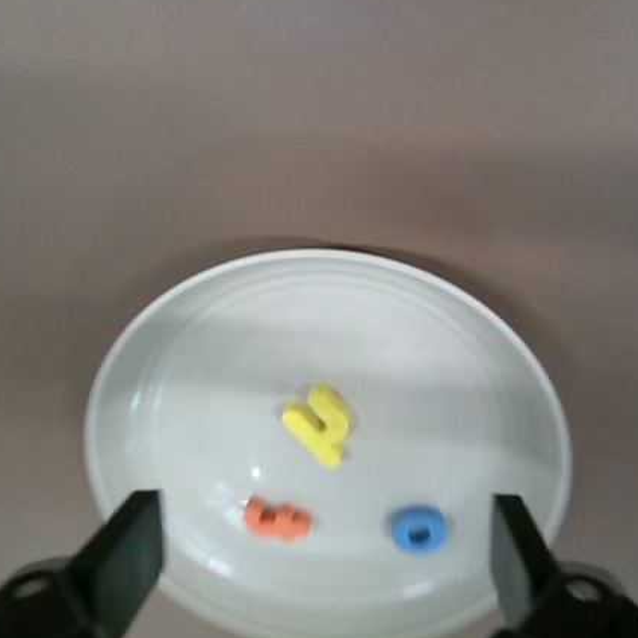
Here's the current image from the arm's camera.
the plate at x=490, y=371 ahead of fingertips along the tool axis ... 0.075 m.
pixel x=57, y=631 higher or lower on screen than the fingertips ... Lower.
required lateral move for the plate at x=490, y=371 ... Right.
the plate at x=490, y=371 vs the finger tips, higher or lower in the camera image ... Higher.
